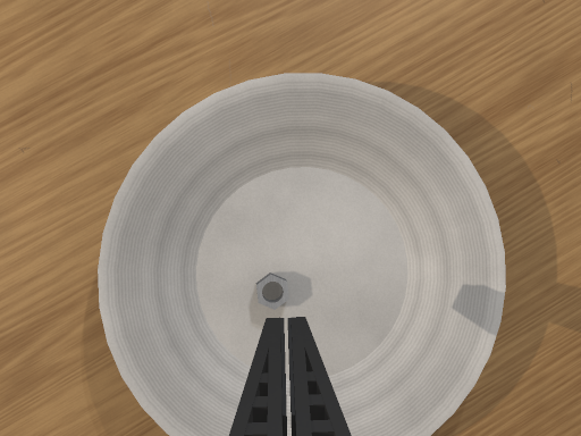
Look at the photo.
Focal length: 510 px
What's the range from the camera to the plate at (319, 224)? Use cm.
22.0 cm
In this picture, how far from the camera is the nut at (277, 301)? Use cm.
21.3 cm
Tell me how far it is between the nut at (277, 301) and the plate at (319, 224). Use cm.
3.7 cm
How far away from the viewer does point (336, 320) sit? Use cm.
22.2 cm
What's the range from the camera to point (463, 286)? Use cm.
21.5 cm
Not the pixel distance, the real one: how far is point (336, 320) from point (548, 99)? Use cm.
13.8 cm
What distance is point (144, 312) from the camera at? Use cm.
20.4 cm
